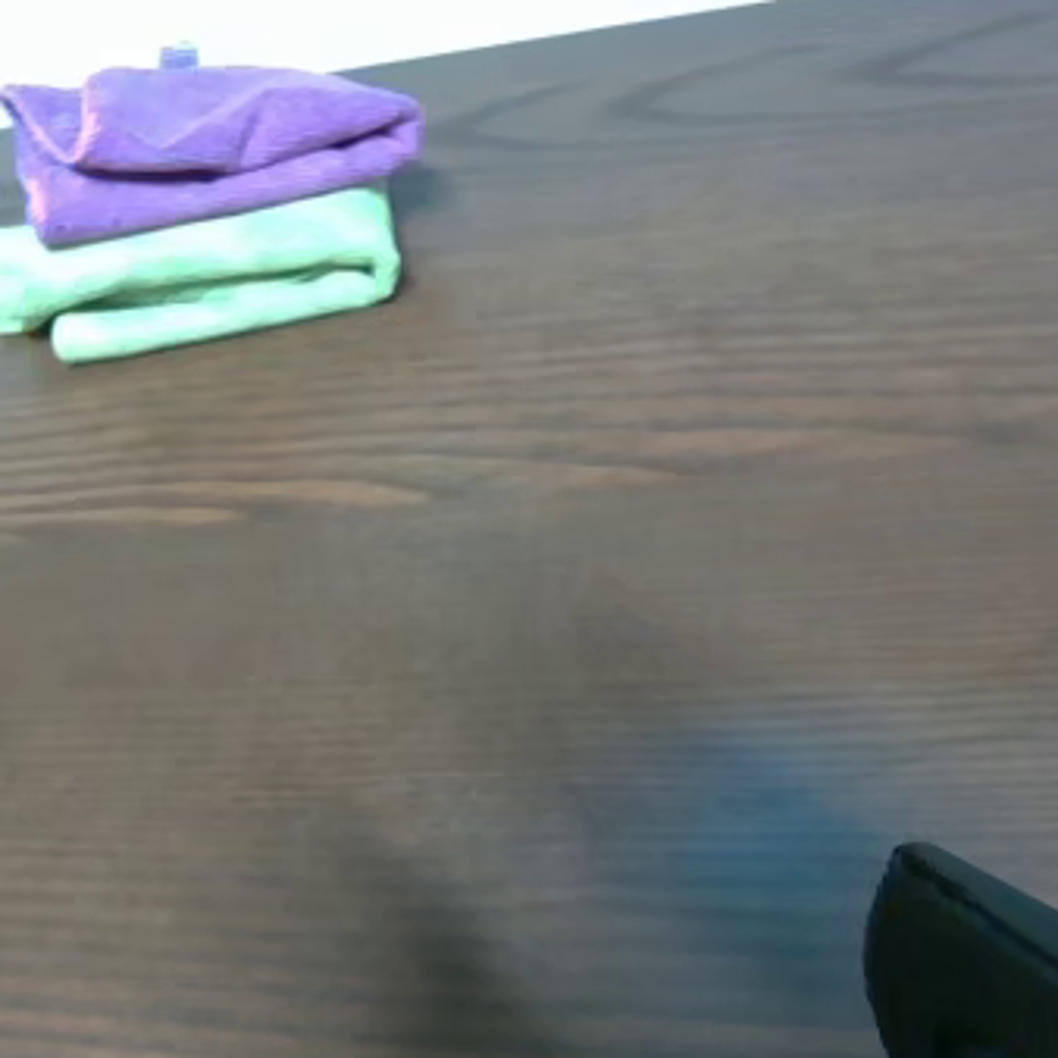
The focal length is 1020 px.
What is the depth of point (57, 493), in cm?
35.4
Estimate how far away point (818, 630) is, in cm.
26.0
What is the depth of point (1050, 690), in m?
0.237
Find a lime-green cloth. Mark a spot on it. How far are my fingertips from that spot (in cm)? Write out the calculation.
Where the fingertips would meet: at (373, 901), depth ≈ 9.5 cm
Lime-green cloth: at (273, 267), depth ≈ 38.6 cm
Ahead = object depth - fingertip depth = 38.6 - 9.5 = 29.1 cm
Right of the fingertips ≈ -4.1 cm
Down from the fingertips ≈ -13.7 cm
Straight-line distance = √(ahead² + right² + down²) = √(29.1² + (-4.1)² + (-13.7)²) = 32.4 cm
